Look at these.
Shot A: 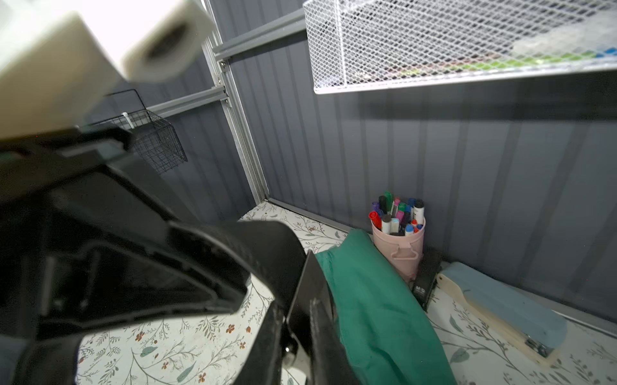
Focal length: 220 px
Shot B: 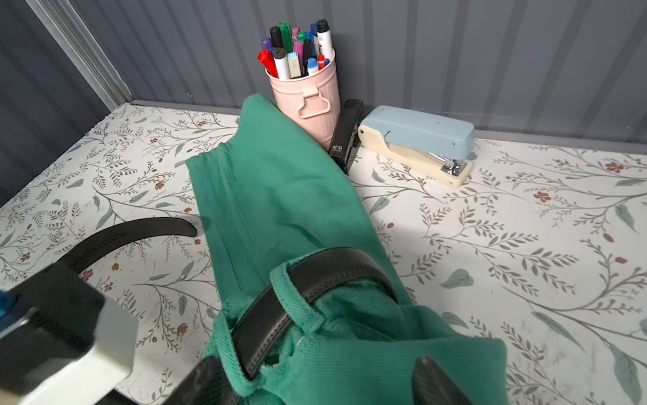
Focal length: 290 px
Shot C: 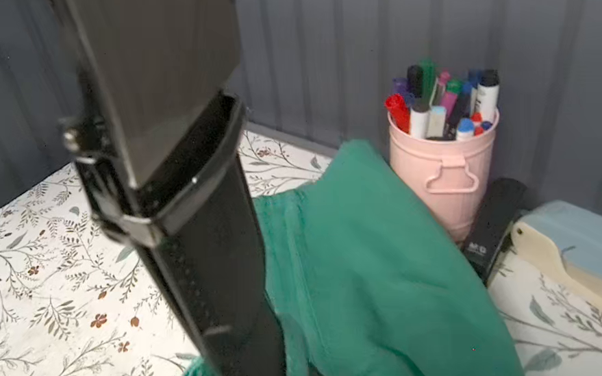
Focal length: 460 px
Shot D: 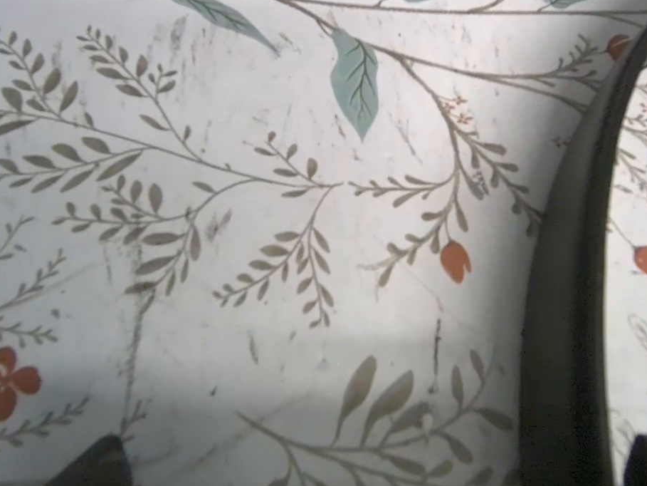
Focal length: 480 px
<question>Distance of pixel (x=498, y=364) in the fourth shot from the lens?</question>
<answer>4.5 inches.</answer>
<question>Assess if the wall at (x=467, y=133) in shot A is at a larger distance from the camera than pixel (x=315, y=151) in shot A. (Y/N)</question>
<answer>N.</answer>
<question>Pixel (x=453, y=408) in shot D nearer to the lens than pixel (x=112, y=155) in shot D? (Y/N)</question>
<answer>Y.</answer>
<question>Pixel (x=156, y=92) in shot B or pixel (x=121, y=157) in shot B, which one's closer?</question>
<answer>Pixel (x=121, y=157) in shot B.</answer>
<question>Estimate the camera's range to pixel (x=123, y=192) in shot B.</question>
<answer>18.3 inches.</answer>
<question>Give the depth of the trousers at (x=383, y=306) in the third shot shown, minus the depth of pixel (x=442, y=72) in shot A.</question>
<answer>7.6 inches.</answer>
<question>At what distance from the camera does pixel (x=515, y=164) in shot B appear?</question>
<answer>14.4 inches.</answer>
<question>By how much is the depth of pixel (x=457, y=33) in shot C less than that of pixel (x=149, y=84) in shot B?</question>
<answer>6.4 inches.</answer>
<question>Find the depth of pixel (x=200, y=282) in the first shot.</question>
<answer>3.8 inches.</answer>
